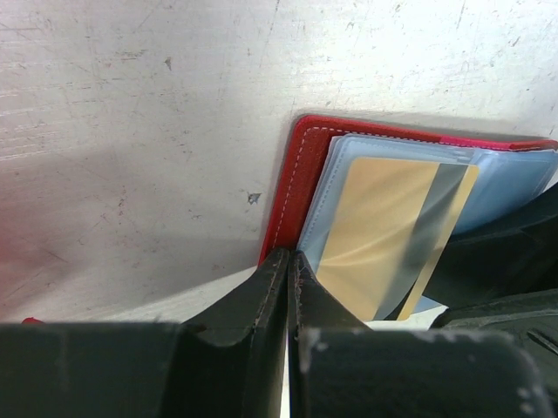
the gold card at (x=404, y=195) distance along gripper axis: 1.9 cm.
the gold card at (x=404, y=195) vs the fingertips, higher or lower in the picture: Higher.
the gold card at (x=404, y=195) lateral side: Right.
